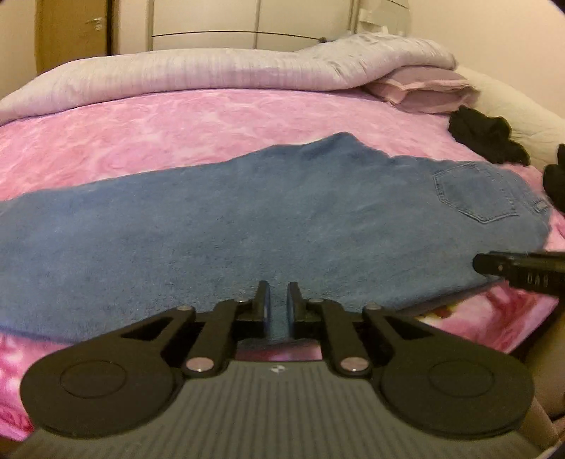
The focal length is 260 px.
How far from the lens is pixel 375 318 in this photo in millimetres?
82

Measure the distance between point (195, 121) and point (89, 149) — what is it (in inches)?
8.45

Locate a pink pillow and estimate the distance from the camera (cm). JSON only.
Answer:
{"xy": [423, 88], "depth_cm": 79.8}

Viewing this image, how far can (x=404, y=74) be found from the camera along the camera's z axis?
807mm

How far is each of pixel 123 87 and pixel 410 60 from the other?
1041mm

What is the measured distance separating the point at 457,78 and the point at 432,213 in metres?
1.053

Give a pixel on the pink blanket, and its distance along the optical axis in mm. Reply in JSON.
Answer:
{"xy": [176, 123], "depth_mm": 460}

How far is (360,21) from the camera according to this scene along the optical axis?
181.5 cm

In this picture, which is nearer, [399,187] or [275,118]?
[399,187]

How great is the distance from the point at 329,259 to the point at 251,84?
737 millimetres

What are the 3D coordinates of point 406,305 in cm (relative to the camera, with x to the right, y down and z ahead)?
(8.7, 5.4, 15.7)

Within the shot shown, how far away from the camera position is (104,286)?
0.143 meters

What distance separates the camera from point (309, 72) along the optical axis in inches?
30.16

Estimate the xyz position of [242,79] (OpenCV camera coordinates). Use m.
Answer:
(-0.114, -0.455, 0.723)

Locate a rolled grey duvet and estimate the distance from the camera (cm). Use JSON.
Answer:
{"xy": [211, 71], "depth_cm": 68.2}

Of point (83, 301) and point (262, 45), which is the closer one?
point (83, 301)

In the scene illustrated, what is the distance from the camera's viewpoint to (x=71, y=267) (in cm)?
14.9

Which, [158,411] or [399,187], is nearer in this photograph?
[158,411]

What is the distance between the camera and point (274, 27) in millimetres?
1860

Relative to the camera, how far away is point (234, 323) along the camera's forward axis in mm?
89
